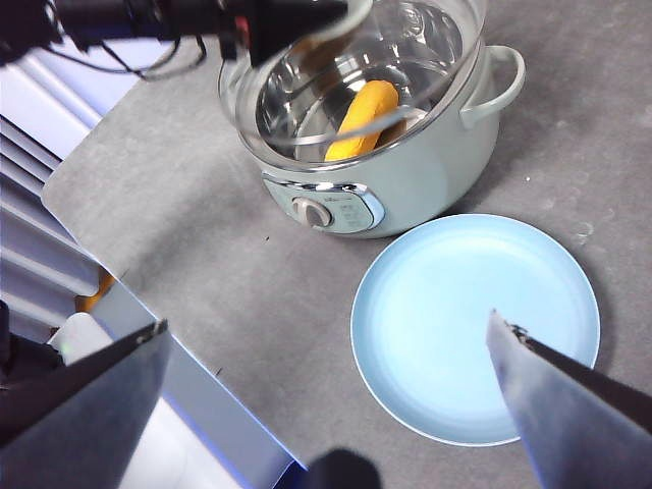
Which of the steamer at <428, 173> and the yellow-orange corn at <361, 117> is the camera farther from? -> the yellow-orange corn
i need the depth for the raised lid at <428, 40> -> approx. 463 mm
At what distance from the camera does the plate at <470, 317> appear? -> approx. 403 mm
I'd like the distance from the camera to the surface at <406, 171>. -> approx. 382 mm
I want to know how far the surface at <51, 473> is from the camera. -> approx. 81 mm
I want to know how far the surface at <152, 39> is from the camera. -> approx. 365 mm
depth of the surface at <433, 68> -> approx. 476 mm
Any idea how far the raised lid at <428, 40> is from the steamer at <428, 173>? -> approx. 161 mm
